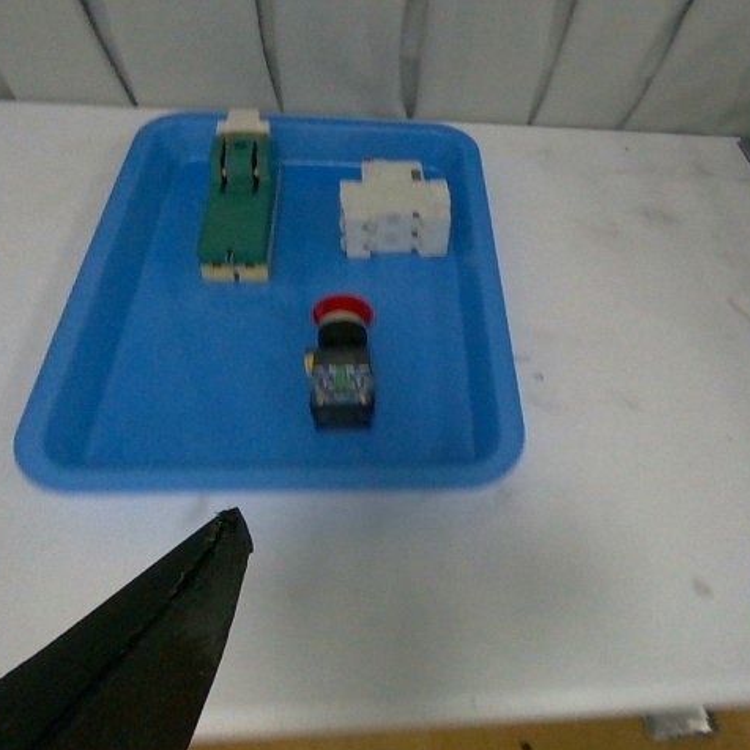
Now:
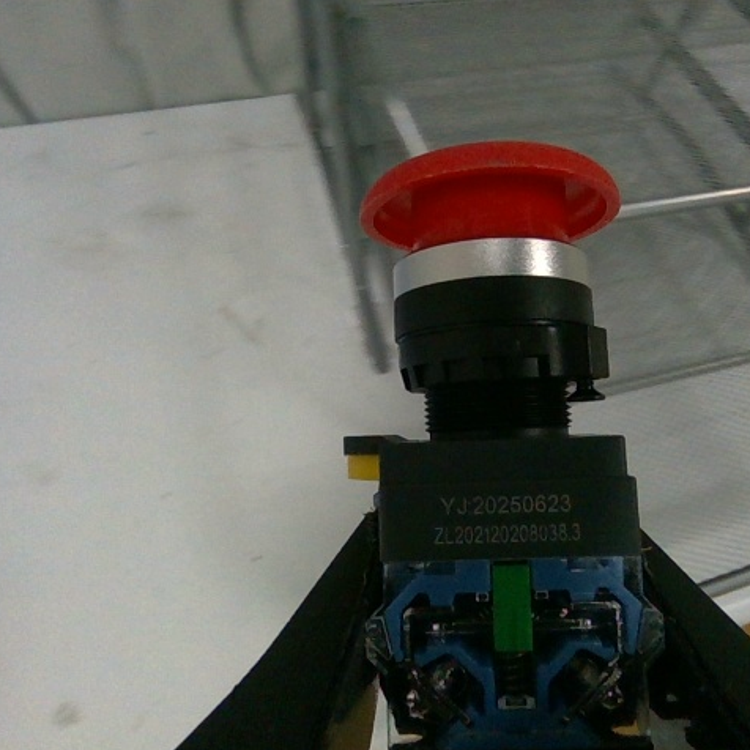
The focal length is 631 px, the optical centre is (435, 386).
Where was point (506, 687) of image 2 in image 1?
moved
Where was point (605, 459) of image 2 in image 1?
on the gripper
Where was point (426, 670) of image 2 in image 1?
moved
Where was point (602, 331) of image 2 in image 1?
moved
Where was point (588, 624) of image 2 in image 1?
moved
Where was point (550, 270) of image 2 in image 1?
moved
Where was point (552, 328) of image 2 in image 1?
moved
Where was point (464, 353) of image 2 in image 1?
moved
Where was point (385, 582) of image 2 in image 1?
on the gripper
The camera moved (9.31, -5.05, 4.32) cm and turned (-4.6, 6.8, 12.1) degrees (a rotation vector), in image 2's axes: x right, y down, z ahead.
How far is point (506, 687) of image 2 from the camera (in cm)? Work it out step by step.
Match in image 1: it moved, so can't triangulate
Depth ≈ 7.2 cm
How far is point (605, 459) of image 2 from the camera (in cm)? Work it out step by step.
Match in image 1: it moves with the camera, so can't triangulate
Depth ≈ 7.5 cm
